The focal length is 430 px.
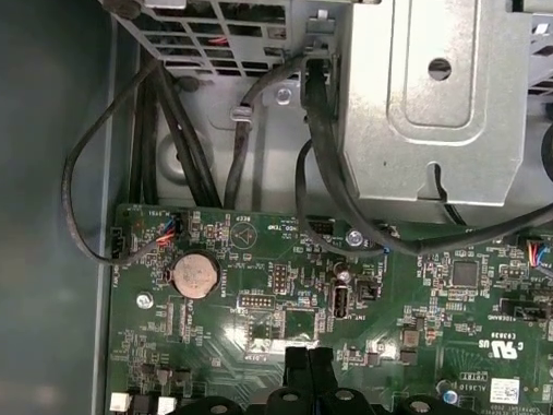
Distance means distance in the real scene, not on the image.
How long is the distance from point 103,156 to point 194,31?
0.241ft

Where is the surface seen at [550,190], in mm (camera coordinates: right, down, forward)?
(133, -8, 205)

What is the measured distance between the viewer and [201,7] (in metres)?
0.128

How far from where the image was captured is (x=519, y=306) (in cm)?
19.5

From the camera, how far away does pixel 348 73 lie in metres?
0.115

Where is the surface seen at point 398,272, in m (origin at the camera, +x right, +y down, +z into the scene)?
(0.056, 0.030, 0.197)

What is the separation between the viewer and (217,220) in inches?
7.87

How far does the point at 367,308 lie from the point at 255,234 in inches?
2.41

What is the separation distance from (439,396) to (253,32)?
0.572 feet

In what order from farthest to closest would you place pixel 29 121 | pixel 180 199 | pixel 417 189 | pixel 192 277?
pixel 180 199 > pixel 192 277 > pixel 29 121 > pixel 417 189

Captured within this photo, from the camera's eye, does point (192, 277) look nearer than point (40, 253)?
No

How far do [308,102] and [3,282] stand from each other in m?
0.106

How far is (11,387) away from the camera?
0.137 meters

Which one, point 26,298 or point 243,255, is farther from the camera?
point 243,255

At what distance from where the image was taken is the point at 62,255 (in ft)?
0.535

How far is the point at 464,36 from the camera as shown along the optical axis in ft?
0.371

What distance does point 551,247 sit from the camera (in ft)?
0.638
